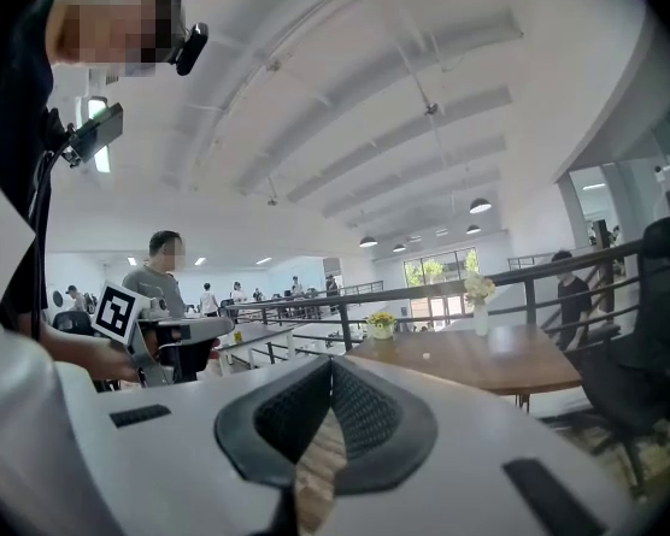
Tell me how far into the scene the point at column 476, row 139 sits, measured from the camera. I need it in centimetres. 287.5 centimetres or so.
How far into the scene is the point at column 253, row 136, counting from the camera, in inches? I'd say 96.3 inches.
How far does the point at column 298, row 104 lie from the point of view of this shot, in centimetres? 205.9 centimetres.
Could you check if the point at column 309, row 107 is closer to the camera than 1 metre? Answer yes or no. No
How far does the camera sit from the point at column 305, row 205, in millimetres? About 5274 millimetres from the camera.
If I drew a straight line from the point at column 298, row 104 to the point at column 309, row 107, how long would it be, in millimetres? Close to 180 millimetres.
